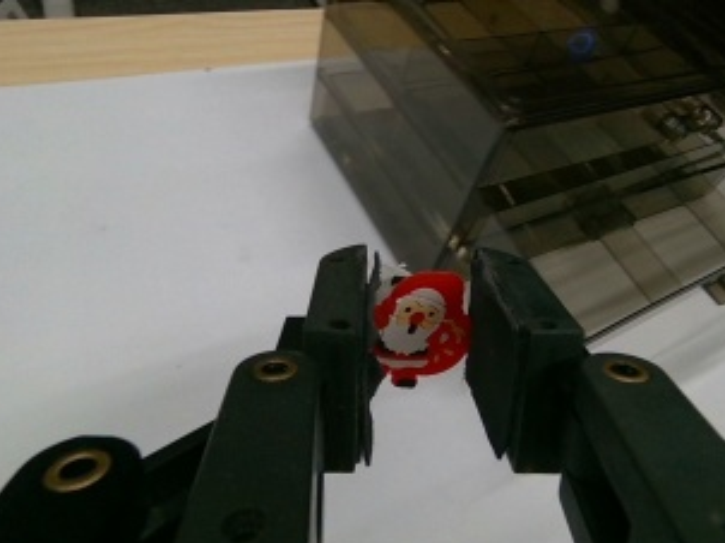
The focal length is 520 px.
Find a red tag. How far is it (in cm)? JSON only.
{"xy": [421, 318], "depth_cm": 10.2}
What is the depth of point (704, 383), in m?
0.26
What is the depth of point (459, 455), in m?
0.21
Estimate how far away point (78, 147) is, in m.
0.26
